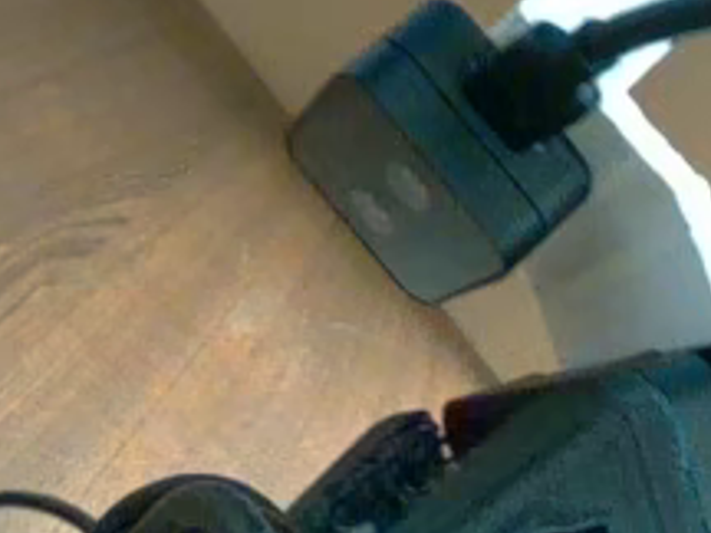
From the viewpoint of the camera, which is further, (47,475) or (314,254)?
(314,254)

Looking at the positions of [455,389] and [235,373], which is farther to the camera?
[455,389]

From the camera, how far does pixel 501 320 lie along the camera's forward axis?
0.946m

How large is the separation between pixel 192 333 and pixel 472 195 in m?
0.418

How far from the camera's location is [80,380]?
0.460 m

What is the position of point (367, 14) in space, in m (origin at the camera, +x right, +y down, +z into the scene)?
(0.009, -0.201, 0.880)

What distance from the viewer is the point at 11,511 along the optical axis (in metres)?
0.379

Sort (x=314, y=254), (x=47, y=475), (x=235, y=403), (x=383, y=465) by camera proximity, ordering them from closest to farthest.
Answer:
(x=383, y=465) → (x=47, y=475) → (x=235, y=403) → (x=314, y=254)

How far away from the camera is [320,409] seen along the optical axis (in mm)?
633

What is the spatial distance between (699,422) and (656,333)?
0.049 m

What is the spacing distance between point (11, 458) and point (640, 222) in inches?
11.48

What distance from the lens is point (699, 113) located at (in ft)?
2.778

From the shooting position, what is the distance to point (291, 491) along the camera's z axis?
546mm

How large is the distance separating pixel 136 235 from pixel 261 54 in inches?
14.58

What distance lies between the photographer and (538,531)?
0.123 m

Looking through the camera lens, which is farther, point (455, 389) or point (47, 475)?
point (455, 389)

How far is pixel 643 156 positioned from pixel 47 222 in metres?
0.391

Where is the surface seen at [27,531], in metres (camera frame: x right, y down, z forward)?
(-0.118, 0.096, 0.379)

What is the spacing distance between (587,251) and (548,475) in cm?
6.6

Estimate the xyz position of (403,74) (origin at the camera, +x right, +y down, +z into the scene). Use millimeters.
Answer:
(7, -28, 159)

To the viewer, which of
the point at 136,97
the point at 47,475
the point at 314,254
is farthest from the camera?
the point at 314,254

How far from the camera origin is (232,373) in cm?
57.2

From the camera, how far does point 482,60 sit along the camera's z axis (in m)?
0.161
